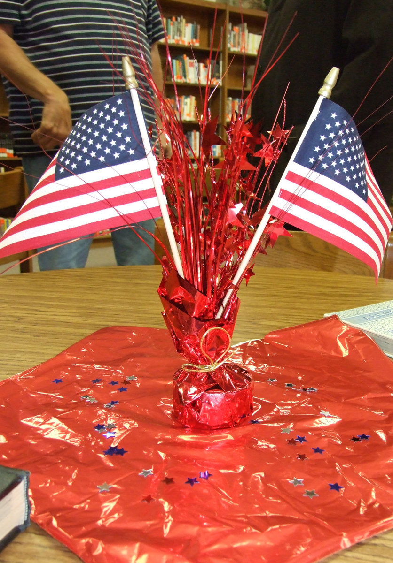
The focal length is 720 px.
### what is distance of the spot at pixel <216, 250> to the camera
695mm

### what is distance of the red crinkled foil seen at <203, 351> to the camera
693mm

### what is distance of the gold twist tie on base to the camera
703mm

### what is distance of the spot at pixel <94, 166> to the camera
716mm

